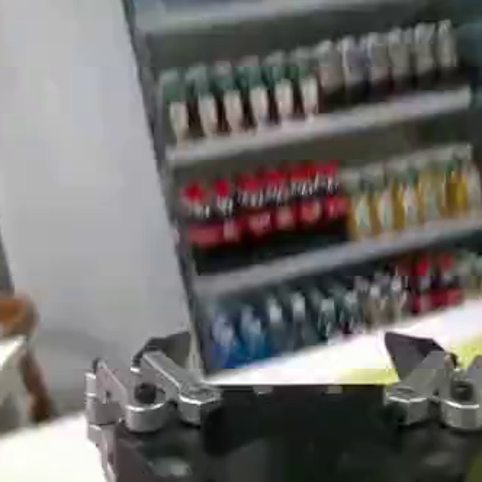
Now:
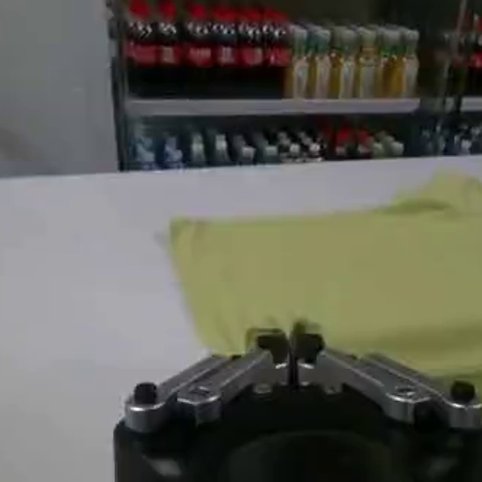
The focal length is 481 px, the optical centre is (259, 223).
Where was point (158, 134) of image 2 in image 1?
[232, 305]
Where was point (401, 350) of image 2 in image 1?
out of view
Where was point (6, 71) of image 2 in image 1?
[79, 277]
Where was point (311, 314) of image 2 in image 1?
out of view
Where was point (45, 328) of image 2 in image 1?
out of view
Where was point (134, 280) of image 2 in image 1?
out of view
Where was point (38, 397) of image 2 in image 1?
out of view
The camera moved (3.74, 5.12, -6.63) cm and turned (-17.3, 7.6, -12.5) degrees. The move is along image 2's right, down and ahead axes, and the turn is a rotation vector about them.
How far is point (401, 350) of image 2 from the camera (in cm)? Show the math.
In image 1: out of view, so can't triangulate
Depth by eye ≈ 33.2 cm
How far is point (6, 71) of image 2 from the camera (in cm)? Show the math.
In image 1: (79, 277)
Lens distortion: small
Without the rotation = (79, 277) rotated by (17.3, -7.6, 12.5) degrees = (5, 78)
Parallax in y = 78 - 71 = 7 px, too small to triangulate
Depth by eye ≈ 167.6 cm
